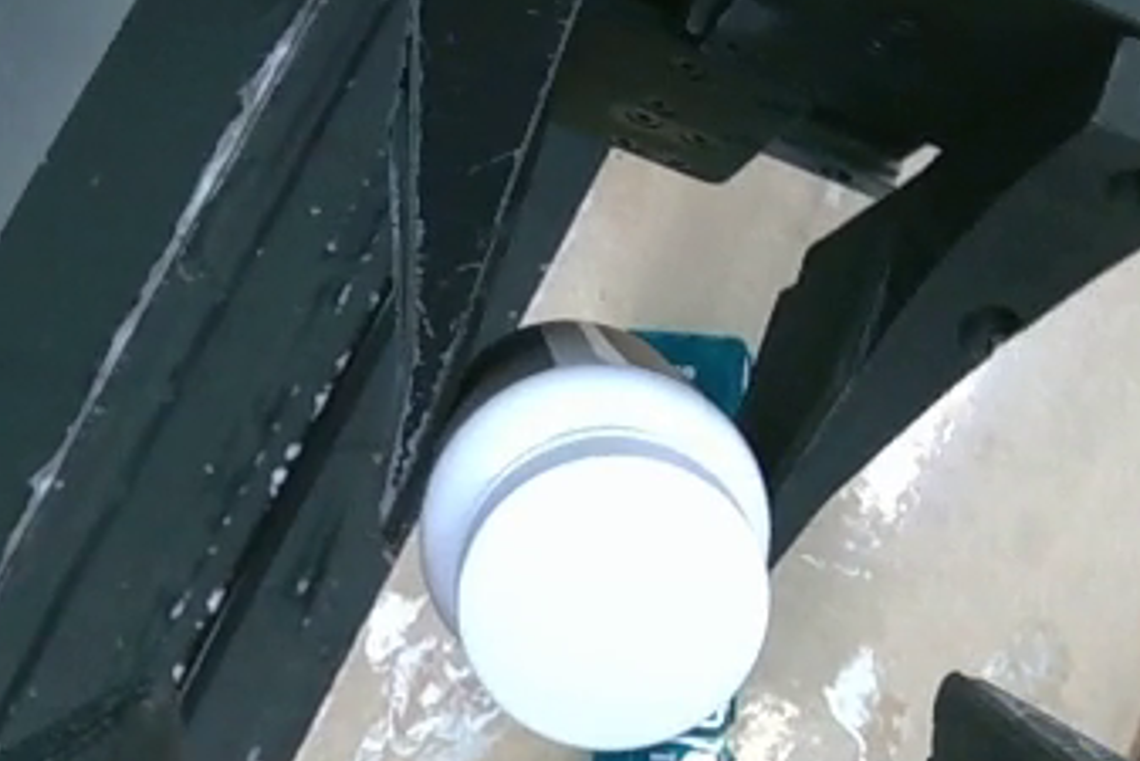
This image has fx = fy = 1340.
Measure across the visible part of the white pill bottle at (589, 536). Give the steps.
True size: about 4.7 cm
Opposite edges: (421, 536), (769, 536)
Apparent size = 769 - 421 = 348 px
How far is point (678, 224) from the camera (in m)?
0.410
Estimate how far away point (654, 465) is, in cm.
16.1
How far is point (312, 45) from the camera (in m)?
0.405
